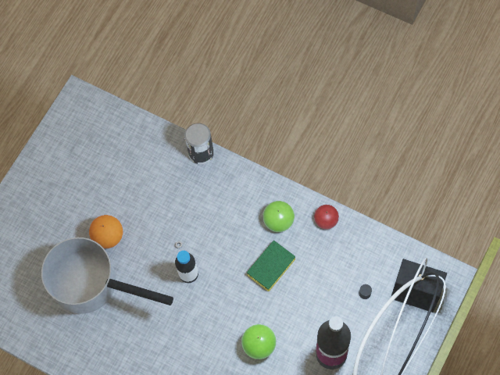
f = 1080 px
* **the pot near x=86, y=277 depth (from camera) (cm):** 270
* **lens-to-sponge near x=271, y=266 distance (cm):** 267
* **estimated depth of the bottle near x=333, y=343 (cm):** 240
